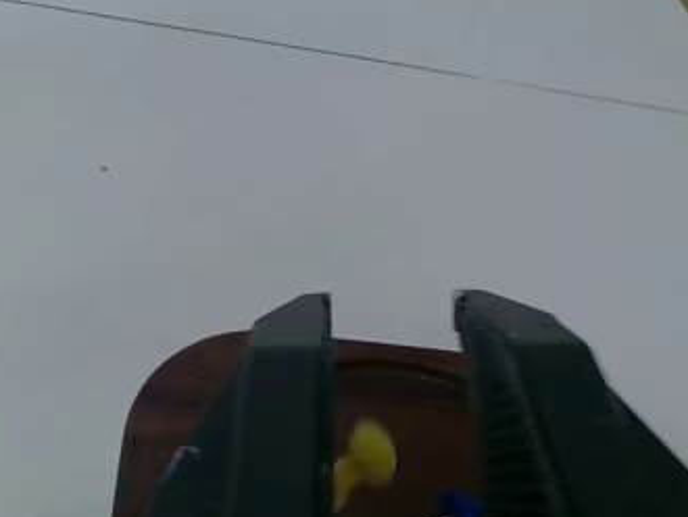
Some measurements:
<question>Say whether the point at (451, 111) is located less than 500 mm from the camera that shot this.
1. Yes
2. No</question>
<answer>1</answer>
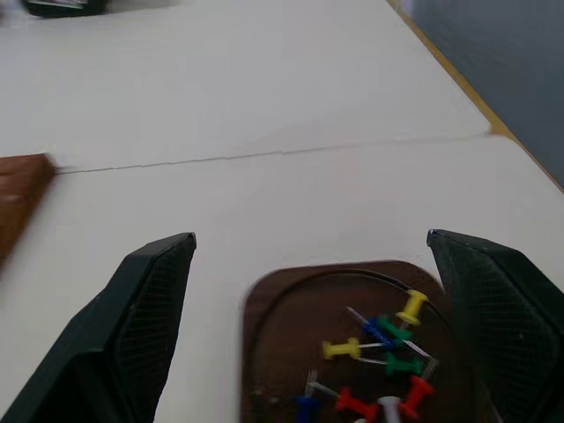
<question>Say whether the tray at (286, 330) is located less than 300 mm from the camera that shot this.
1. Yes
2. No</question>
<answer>1</answer>
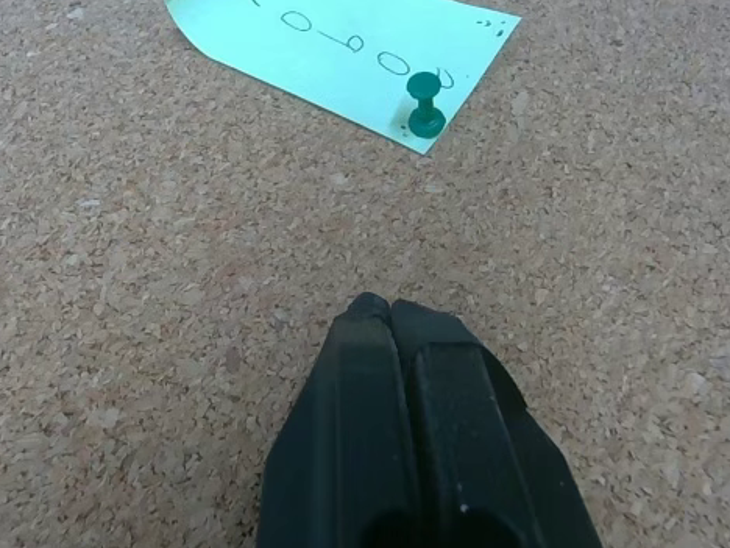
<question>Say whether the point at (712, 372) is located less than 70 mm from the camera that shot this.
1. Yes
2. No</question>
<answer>2</answer>
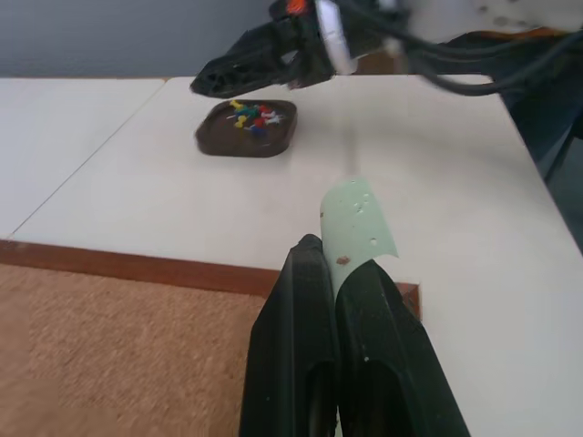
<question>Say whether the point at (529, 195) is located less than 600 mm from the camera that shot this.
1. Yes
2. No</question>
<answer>1</answer>
